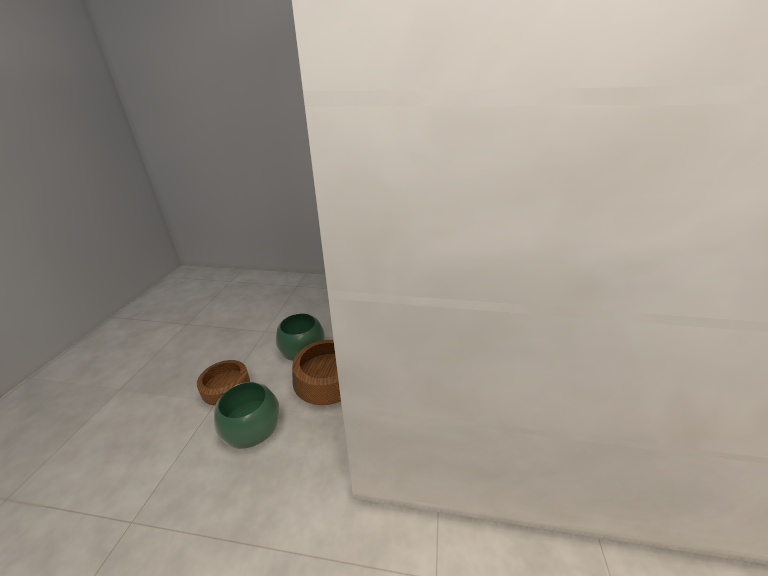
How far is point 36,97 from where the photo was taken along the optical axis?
2.010 metres

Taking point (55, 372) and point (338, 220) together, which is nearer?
point (338, 220)

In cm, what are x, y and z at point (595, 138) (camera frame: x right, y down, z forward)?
(38.2, -27.0, 62.9)

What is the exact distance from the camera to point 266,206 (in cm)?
279.3

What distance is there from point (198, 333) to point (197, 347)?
0.508ft

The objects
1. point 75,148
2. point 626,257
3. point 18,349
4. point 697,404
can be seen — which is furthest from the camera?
point 75,148

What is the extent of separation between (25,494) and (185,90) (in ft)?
8.028

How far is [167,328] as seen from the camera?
2.442 meters

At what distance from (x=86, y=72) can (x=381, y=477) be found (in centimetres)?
303.2

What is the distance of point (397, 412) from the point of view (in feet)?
3.658

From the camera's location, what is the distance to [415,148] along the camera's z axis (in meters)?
0.687

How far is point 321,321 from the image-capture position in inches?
97.59

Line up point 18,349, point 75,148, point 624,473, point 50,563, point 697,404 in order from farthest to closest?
point 75,148, point 18,349, point 50,563, point 624,473, point 697,404

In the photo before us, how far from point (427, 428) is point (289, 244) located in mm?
2203

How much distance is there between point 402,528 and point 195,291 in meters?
2.382

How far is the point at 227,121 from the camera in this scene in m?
2.488

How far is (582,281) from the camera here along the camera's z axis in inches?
30.65

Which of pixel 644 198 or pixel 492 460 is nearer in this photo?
pixel 644 198

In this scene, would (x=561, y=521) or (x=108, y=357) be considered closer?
(x=561, y=521)

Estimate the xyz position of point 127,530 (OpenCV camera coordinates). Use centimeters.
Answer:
(-100.4, 94.9, 136.3)

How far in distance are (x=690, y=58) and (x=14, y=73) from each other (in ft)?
9.695

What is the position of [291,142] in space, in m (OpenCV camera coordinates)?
(-0.663, -1.043, 2.495)

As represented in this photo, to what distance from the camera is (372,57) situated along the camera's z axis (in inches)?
24.32
